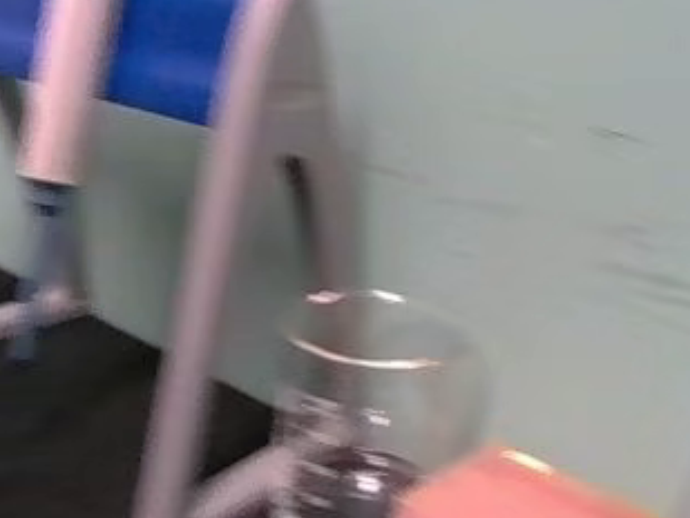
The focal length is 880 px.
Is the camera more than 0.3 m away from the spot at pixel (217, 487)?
Yes.
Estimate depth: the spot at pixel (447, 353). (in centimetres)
It's roughly 42.7 cm from the lens.
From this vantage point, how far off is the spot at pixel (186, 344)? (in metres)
It's about 0.406 m away.
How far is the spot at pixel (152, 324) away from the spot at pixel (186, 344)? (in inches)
About 10.2 in.
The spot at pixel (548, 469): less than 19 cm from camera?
No.
